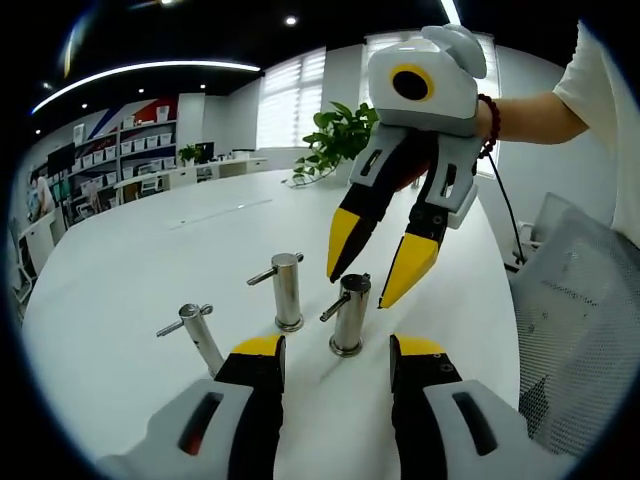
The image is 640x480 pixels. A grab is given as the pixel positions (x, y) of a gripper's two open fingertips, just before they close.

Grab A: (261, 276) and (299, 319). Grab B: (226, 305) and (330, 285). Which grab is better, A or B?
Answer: A

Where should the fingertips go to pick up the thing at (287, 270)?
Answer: [[251, 295], [310, 302]]

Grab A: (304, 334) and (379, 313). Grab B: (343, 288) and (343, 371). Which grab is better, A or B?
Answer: A

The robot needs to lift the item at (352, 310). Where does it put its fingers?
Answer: [[309, 313], [388, 327]]

